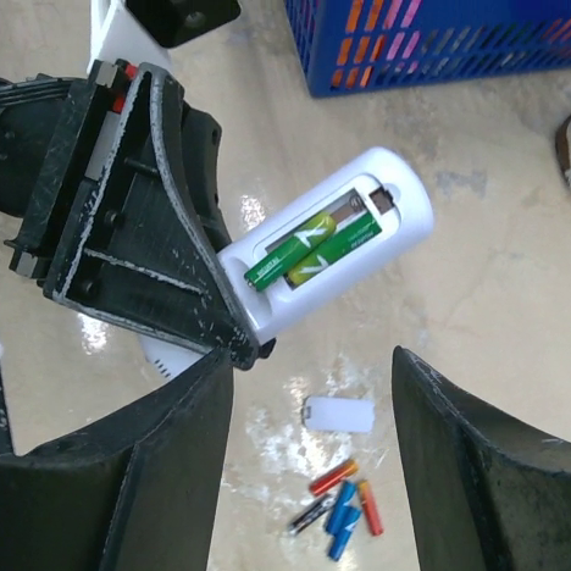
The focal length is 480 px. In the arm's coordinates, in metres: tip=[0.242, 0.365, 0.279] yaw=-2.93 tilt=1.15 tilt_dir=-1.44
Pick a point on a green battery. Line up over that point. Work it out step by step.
Green battery: pixel (321, 226)
Spot straight below the gripper: (255, 403)
Offset right in the picture ≈ 0.010 m
Offset up in the picture ≈ 0.059 m
Picture right, in the arm's axes = (cos(yaw), sin(yaw)) = (cos(-2.93), sin(-2.93)) = (-0.978, -0.210)
Picture up, in the arm's axes = (-sin(yaw), cos(yaw)) = (0.210, -0.978)
Move = offset right × picture right + offset up × picture up = 0.010 × (-0.978, -0.210) + 0.059 × (0.210, -0.978) = (0.003, -0.060) m
Goal = tip + move = (0.242, 0.365) + (0.003, -0.060) = (0.245, 0.305) m
Distance to move = √(0.003² + (-0.060)²) = 0.060 m
Lined up to begin with (within 0.02 m)? 0.060 ≥ 0.02, so no
